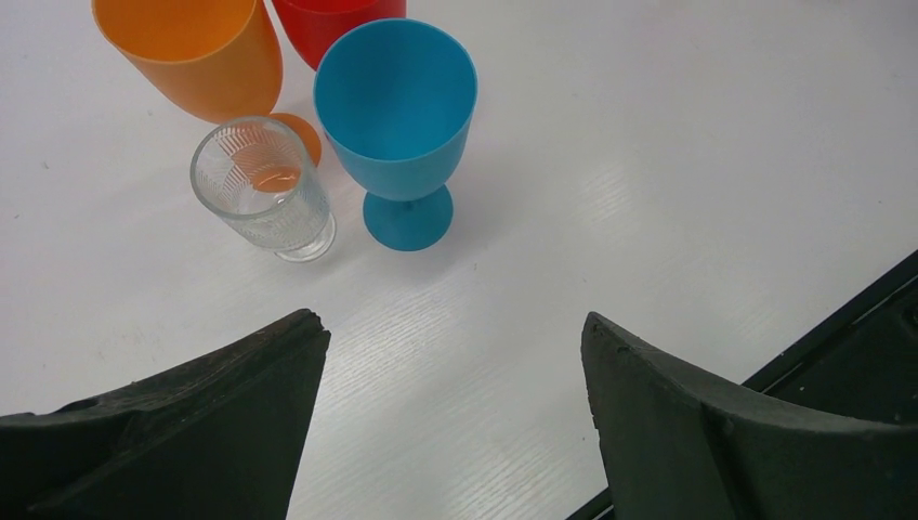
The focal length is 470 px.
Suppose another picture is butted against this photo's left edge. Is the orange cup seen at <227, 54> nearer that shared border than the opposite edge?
yes
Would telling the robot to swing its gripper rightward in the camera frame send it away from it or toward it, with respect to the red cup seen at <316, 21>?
away from it
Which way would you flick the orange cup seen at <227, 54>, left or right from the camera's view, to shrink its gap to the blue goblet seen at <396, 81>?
right
